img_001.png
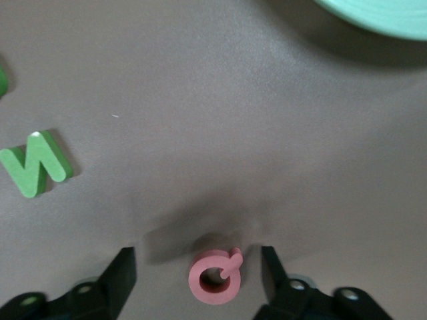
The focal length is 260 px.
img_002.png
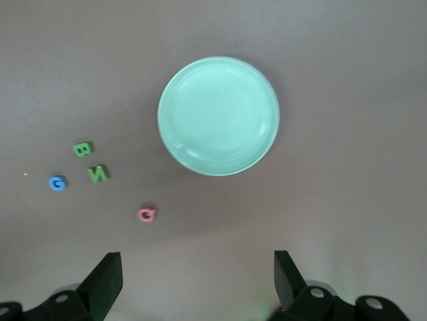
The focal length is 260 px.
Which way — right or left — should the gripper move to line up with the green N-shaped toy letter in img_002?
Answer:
left
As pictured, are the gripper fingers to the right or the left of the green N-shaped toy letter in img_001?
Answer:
right
